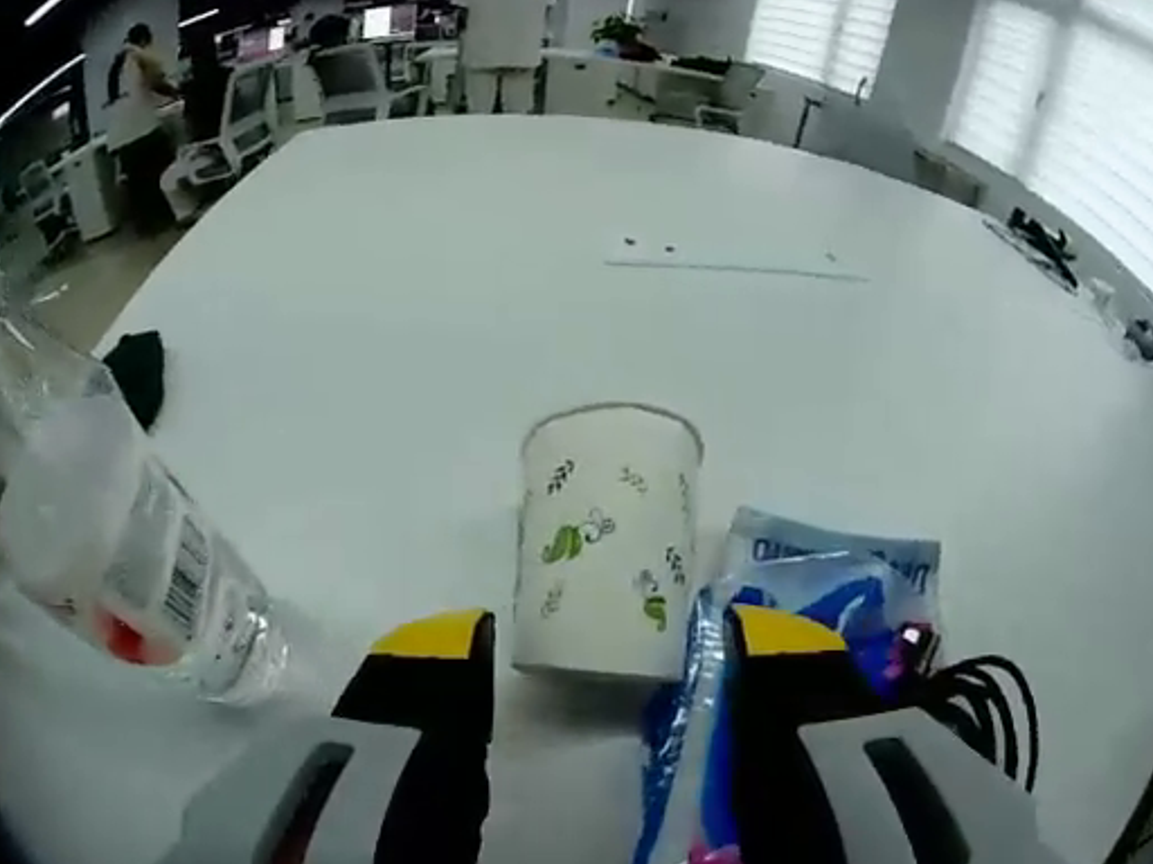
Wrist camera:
Jaw opening for the paper cup? Report lengths in inches. Roughly is fine.
Answer: 2
How far away from the viewer does the paper cup sit? Report lengths in inches. Roughly is fine.
Answer: 6
